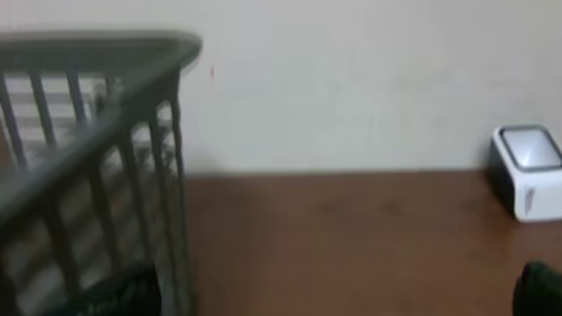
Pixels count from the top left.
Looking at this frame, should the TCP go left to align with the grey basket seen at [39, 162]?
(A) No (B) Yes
B

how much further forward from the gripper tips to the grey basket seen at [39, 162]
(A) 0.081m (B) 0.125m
A

